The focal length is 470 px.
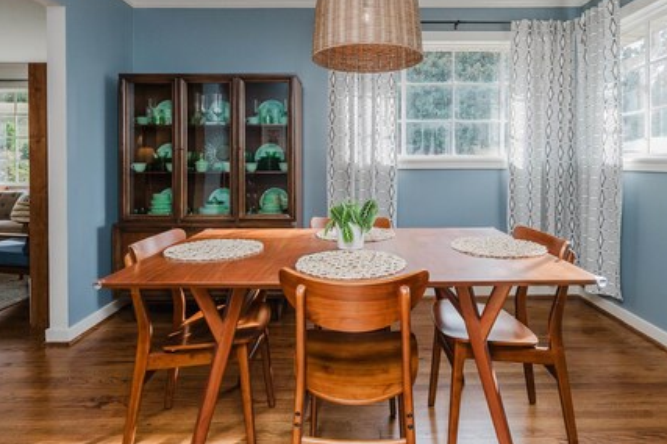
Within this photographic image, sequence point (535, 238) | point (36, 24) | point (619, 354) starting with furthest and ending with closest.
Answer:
1. point (36, 24)
2. point (619, 354)
3. point (535, 238)

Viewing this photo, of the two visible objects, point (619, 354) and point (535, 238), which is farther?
point (619, 354)

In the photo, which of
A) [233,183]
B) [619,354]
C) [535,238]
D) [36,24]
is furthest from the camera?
[36,24]

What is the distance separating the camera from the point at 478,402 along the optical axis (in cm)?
219

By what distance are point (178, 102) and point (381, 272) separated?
8.46 feet

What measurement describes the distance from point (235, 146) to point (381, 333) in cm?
214

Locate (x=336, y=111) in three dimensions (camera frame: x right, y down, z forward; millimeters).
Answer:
(28, -881, 3659)

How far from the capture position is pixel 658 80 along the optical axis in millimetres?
2849

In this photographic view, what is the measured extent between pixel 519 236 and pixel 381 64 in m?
1.04

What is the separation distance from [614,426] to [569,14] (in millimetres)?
3085

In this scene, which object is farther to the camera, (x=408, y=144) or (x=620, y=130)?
(x=408, y=144)

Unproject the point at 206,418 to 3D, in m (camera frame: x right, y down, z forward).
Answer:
(-0.42, 0.65, 1.62)

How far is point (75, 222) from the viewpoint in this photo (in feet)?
10.2

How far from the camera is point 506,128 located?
374cm

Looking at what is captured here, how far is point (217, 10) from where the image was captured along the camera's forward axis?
3.74m

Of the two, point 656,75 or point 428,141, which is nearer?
point 656,75

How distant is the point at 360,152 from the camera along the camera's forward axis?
3681 mm

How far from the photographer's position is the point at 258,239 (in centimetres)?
222

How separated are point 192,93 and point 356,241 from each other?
2.28 metres

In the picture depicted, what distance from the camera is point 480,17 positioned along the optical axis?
3.64 meters

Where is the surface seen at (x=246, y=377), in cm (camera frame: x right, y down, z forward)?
(-31, 56, 175)

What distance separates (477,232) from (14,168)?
20.7 ft

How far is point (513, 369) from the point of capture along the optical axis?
99.9 inches
